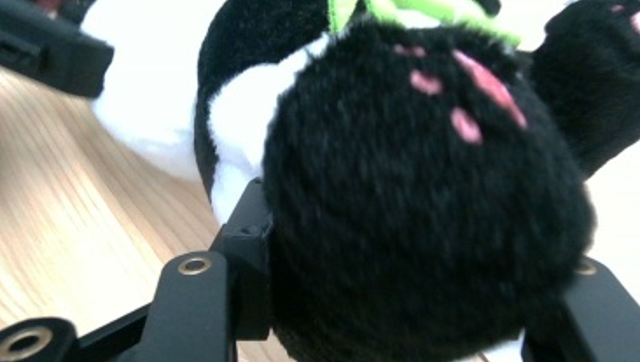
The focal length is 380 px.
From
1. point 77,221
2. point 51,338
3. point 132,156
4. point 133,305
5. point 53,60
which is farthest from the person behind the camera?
point 132,156

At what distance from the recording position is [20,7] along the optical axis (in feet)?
0.433

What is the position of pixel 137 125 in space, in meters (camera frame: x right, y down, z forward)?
(-0.074, -0.023, 0.155)

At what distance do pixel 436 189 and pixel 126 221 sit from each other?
0.184m

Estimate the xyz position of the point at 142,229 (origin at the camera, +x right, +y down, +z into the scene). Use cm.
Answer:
(-9.1, 2.5, 19.7)

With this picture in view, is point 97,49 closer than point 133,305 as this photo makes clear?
Yes

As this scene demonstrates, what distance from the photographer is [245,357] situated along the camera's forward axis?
158 millimetres

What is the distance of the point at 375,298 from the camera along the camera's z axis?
0.228 feet

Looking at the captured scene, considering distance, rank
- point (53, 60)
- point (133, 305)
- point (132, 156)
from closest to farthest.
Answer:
point (53, 60) → point (133, 305) → point (132, 156)

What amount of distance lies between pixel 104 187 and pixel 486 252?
21.3 centimetres

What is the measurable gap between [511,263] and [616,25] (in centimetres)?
6.8

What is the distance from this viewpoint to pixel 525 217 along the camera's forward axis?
62 millimetres

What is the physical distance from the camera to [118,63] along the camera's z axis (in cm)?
15.4

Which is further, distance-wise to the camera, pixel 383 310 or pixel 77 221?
pixel 77 221

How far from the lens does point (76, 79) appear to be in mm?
147

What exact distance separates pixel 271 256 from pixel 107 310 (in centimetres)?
13.5

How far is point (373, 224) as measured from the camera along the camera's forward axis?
5.9 centimetres

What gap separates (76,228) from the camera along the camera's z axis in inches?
7.80

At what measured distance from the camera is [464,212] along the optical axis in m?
0.061

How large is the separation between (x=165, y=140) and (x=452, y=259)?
12.9cm

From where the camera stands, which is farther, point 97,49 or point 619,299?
point 97,49

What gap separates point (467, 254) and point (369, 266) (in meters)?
0.016

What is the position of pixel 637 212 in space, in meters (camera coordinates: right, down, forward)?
(0.171, 0.017, 0.198)
